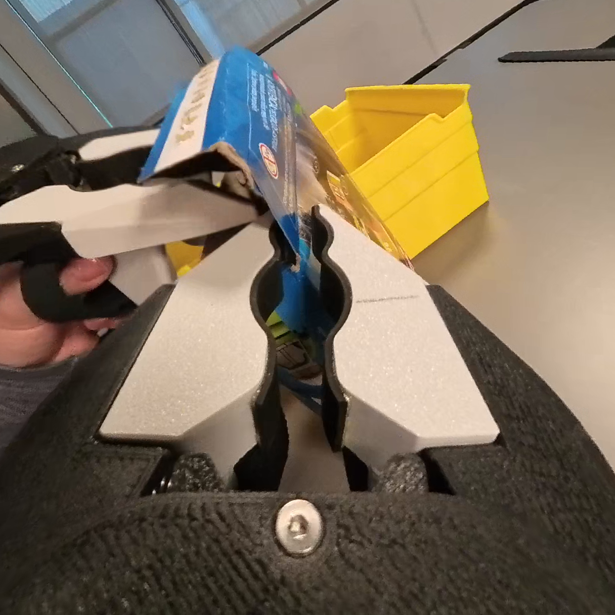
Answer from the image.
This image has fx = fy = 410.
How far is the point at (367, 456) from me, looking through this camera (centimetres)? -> It's roughly 8.0 cm from the lens.
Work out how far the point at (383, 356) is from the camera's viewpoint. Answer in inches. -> I'd say 3.2 in.
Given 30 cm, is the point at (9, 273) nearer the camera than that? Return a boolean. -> true
